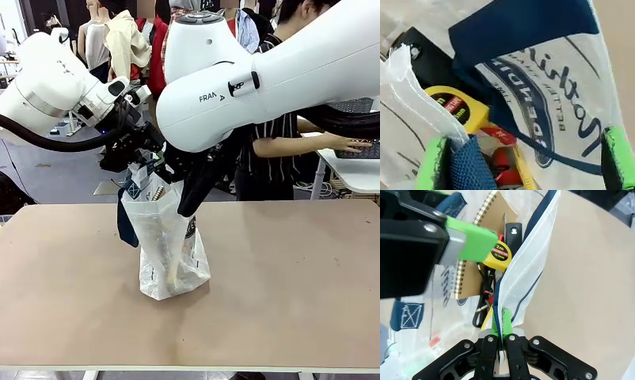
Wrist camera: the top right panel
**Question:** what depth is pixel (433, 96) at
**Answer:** 273 millimeters

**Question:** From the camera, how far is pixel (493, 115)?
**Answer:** 283 millimeters

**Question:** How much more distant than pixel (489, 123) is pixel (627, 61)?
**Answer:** 213 millimeters

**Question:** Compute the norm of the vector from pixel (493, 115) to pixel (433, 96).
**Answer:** 49 millimeters

